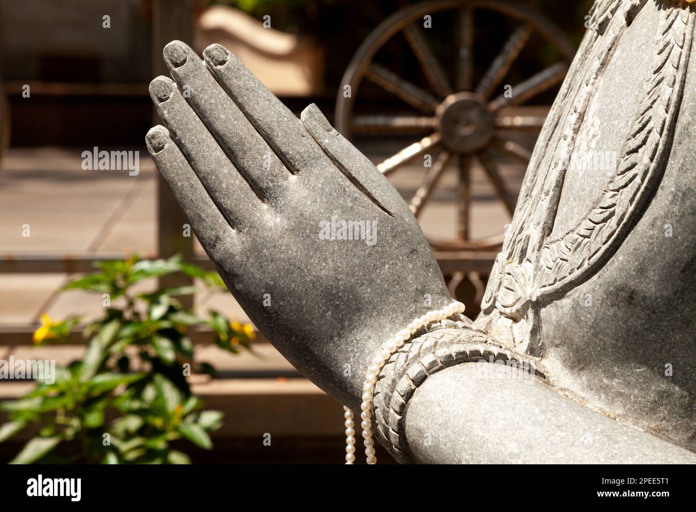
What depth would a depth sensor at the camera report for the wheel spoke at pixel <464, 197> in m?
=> 4.04 m
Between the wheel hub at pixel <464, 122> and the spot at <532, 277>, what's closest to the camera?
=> the spot at <532, 277>
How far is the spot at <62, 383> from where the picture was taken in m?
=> 3.29 m
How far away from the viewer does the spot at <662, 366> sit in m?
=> 2.03 m
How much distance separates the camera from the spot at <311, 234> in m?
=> 2.07 m
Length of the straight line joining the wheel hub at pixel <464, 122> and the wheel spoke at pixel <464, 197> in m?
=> 0.27 m
